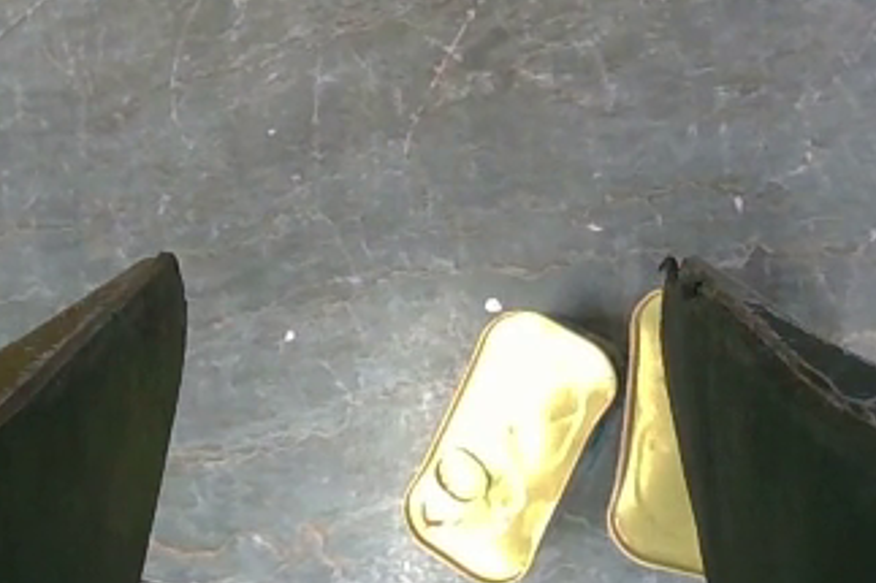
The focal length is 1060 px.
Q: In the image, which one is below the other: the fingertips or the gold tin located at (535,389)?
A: the gold tin located at (535,389)
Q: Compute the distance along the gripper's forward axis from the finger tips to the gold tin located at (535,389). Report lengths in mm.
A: 108
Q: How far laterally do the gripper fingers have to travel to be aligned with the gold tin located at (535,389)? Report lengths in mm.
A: 42 right
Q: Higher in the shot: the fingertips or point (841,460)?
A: the fingertips
